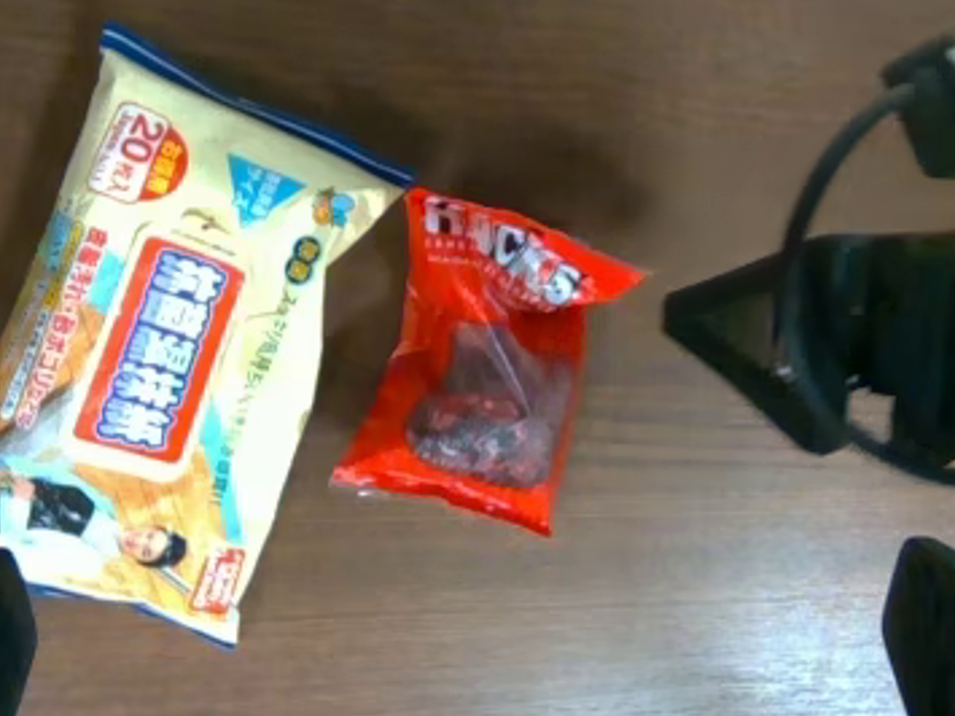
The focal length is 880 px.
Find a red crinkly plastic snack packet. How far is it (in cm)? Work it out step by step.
Location: (466, 432)
Opposite edges: (454, 504), (529, 220)
Span in the image = sqrt((529 - 454)^2 + (504 - 220)^2) = 294 px
Actual span: about 12.4 cm
Depth = focal length * actual span / span in the image = 880 * 12.4 / 294 = 37.1 cm
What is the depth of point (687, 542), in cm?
43.7
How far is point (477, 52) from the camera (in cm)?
41.5
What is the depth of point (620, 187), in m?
0.432
